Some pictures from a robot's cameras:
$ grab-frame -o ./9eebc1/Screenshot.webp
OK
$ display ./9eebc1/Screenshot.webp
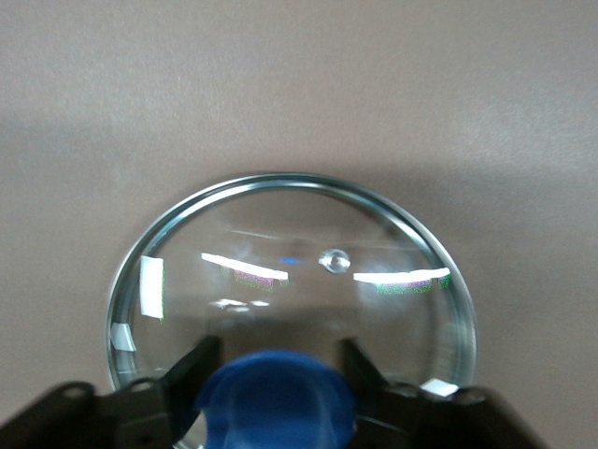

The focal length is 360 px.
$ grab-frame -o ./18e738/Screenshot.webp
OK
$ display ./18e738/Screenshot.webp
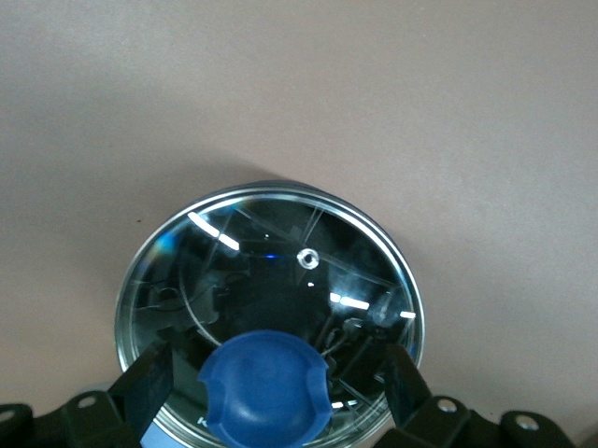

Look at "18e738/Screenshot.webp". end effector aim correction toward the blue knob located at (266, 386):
left: 0.005 m / down: 0.007 m
